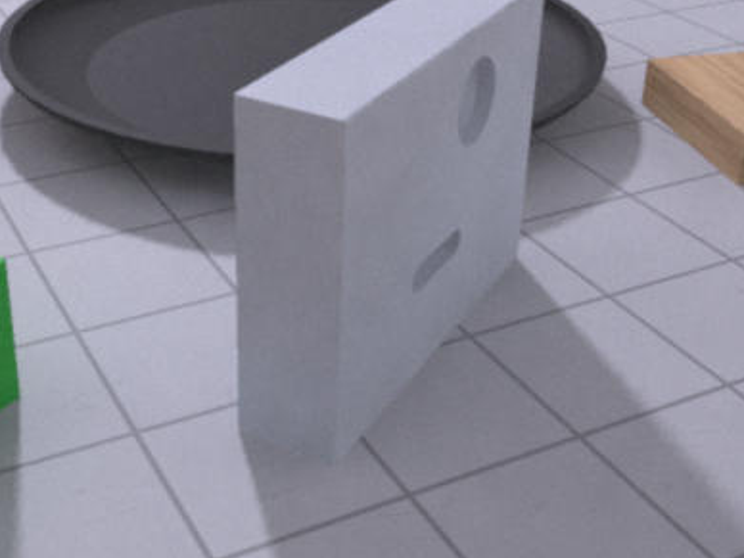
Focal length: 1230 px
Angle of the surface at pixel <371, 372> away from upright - 0°
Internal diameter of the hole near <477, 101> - 0.02 m
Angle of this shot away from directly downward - 59°
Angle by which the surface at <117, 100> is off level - 0°
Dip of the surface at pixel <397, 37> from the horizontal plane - 0°
